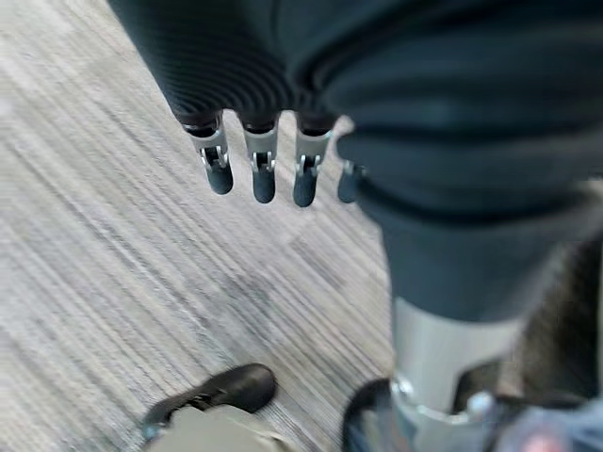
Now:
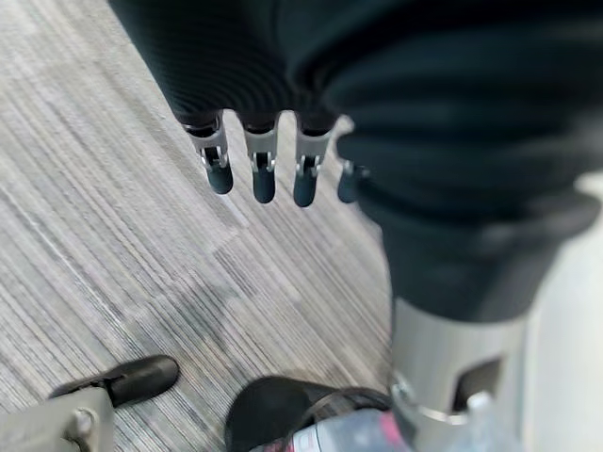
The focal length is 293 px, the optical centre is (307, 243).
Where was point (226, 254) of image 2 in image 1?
[304, 243]
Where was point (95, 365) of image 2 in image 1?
[187, 379]
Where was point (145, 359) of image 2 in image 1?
[237, 369]
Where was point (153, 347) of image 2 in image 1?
[243, 355]
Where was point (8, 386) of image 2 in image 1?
[103, 408]
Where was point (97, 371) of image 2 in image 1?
[190, 386]
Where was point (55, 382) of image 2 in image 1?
[149, 401]
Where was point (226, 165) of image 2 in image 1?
on the gripper
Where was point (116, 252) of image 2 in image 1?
[189, 253]
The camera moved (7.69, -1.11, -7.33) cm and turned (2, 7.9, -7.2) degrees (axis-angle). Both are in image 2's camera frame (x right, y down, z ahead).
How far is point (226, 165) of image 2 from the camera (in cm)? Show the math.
In image 1: it moves with the camera, so can't triangulate
Depth ≈ 17.2 cm
